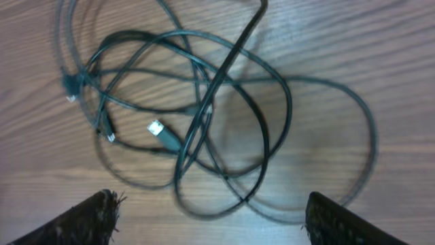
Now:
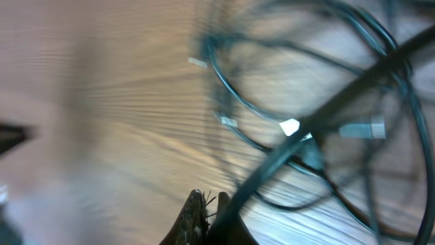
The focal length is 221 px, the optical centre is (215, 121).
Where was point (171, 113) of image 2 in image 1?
[65, 147]
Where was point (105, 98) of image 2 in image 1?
out of view
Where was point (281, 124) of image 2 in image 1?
[149, 129]
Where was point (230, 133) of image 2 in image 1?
[117, 147]
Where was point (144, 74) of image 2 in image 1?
[27, 120]
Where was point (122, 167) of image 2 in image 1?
[34, 214]
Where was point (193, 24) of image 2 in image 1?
[58, 67]
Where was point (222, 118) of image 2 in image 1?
[108, 137]
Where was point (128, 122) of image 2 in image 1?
[26, 168]
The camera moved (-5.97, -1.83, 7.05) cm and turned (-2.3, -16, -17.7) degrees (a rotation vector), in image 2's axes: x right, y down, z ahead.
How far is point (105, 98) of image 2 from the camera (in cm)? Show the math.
Match in image 1: out of view, so can't triangulate
Depth ≈ 33.6 cm
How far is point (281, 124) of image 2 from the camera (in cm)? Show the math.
Match in image 1: (149, 129)
Lens distortion: small
With the camera's turn undone = (149, 129) rotated by (2.3, 16, 17.7) degrees = (214, 110)
Shift in x = 214 - 281 = -67 px
Pixels from centre = 214 - 215 = -1 px
Depth = (focal length · move right - pixels from centre · move ahead) / shift = (221 · (-5.97) - (-1) · 7.05) / (-67) = (-1319.37 - (-7.05)) / (-67) = -1312.32 / (-67) = 19.6 cm
